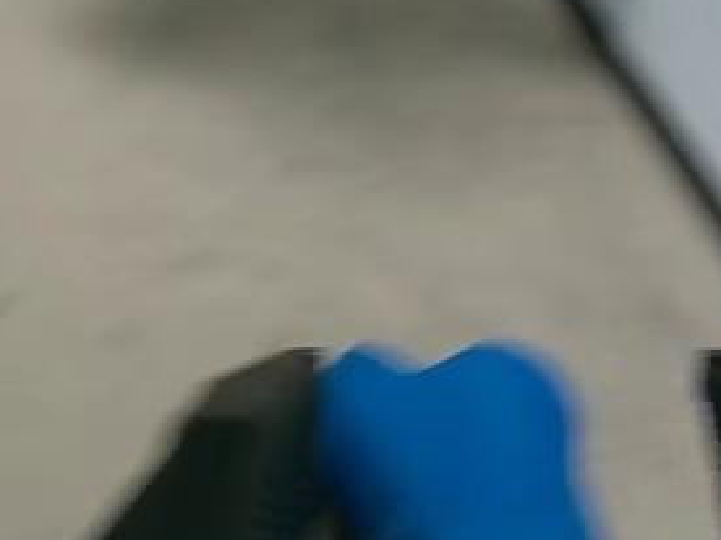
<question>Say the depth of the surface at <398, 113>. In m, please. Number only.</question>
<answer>0.202</answer>
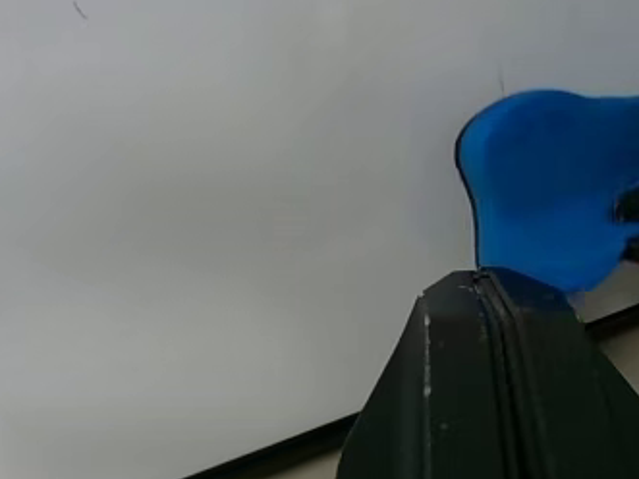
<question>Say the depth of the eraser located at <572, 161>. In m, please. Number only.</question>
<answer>0.114</answer>
